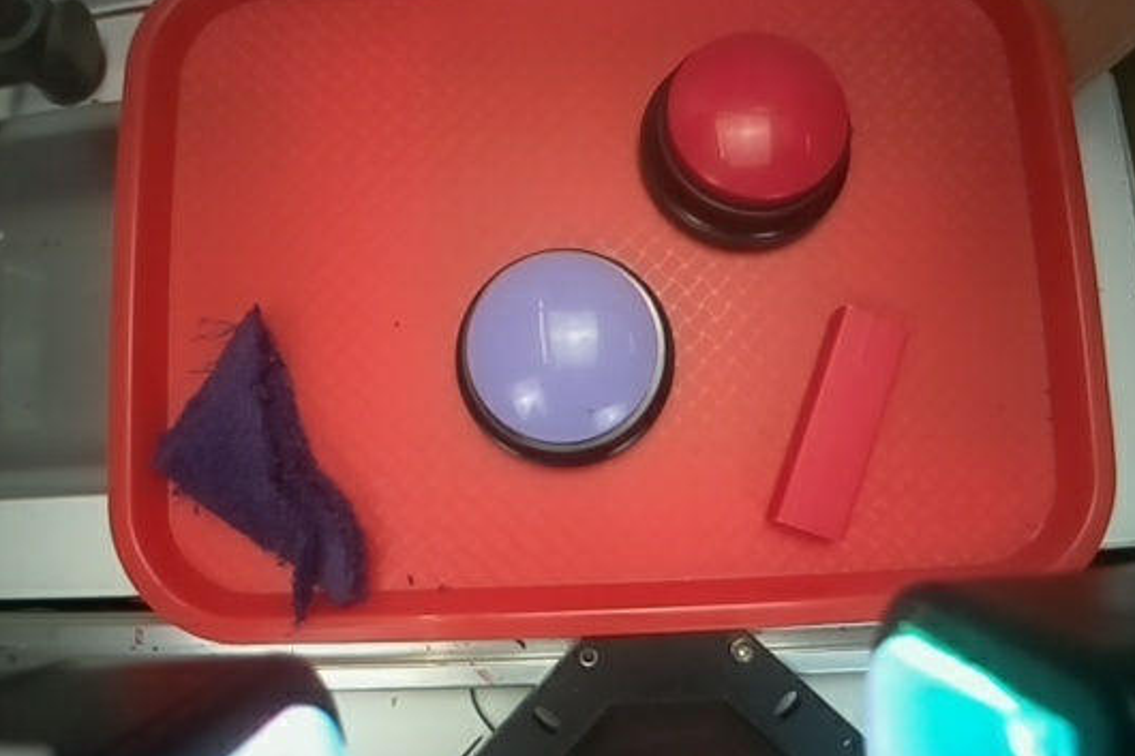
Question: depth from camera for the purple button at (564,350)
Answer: About 25.9 centimetres.

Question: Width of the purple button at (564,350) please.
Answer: About 7.8 centimetres.

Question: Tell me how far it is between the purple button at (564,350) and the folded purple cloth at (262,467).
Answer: About 12.3 centimetres.

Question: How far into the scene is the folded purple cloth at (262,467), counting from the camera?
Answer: About 26.3 centimetres.

